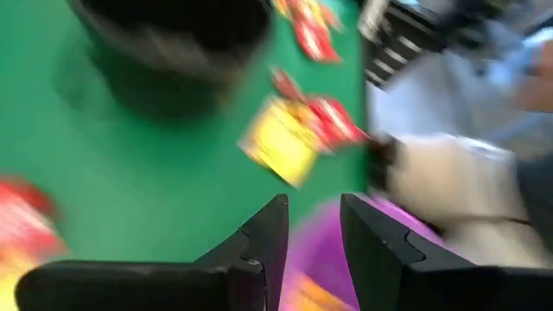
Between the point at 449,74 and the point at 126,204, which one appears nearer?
the point at 126,204

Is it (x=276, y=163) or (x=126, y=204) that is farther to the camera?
(x=276, y=163)

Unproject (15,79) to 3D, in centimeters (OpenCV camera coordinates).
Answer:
(-26.3, -7.8, 27.7)

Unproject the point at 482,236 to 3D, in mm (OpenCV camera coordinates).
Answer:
(453, 174, 617)

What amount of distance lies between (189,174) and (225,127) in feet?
0.260

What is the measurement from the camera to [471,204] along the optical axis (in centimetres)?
65.3

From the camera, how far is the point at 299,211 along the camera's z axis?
34.9 cm

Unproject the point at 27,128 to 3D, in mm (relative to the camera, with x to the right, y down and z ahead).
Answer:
(-241, -29, 265)

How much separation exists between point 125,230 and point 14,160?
116 millimetres

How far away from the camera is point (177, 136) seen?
1.062 feet

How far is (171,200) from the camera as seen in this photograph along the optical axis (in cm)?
29.2

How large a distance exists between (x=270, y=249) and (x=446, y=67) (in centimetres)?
285.0

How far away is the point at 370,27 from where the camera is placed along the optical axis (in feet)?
1.937

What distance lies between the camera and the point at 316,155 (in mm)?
395

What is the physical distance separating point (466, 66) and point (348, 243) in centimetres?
314.0

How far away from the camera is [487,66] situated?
2.610 meters

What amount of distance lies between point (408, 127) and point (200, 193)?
1.799 meters

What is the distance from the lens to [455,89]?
230.8cm

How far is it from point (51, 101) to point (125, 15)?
0.121 m

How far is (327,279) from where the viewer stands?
314 mm

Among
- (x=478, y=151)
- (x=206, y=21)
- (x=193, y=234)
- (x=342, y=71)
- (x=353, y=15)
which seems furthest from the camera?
(x=478, y=151)

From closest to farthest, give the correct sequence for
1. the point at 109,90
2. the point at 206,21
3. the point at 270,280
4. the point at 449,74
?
the point at 270,280
the point at 109,90
the point at 206,21
the point at 449,74

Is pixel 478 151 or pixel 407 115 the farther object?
pixel 407 115
